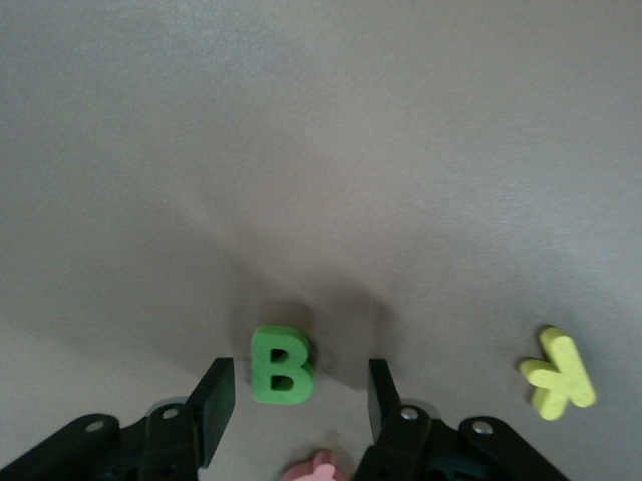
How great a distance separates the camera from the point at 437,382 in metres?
0.162

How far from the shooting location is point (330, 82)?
0.137 metres

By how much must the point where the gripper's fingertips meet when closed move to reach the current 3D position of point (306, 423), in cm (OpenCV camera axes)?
(0.3, 1.6, 0.5)

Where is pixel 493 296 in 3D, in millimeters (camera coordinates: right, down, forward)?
(67, 20, 153)

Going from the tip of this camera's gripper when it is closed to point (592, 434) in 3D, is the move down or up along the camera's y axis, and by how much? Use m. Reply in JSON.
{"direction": "down", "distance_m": 0.019}

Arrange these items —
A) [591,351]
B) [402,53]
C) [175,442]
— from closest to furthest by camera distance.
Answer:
[175,442] < [402,53] < [591,351]

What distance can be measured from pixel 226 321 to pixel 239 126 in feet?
0.254

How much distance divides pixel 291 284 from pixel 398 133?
0.070 meters

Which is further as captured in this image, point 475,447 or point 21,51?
point 21,51

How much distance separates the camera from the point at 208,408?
125 millimetres

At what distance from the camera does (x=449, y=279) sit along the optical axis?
0.152 metres

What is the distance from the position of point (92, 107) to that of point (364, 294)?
0.124m

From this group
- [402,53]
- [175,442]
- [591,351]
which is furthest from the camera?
[591,351]

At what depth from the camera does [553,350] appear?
0.149m

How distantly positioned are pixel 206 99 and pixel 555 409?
18.0 cm

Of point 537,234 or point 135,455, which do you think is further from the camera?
point 537,234

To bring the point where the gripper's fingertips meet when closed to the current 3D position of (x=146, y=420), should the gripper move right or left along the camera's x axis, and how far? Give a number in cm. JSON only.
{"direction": "left", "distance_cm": 4.3}

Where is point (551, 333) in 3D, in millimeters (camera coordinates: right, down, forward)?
(89, 35, 152)

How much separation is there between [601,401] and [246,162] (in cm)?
17.5

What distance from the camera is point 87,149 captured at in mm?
146

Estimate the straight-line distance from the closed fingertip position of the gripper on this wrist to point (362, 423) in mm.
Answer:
31

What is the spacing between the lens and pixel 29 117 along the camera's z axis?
5.67 inches

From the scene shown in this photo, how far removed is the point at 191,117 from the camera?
0.142 meters

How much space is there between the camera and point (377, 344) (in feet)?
0.523

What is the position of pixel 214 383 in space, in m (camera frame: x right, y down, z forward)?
(-0.039, 0.049, 0.136)

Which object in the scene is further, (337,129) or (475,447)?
(337,129)

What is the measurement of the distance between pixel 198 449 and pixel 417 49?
5.88 inches
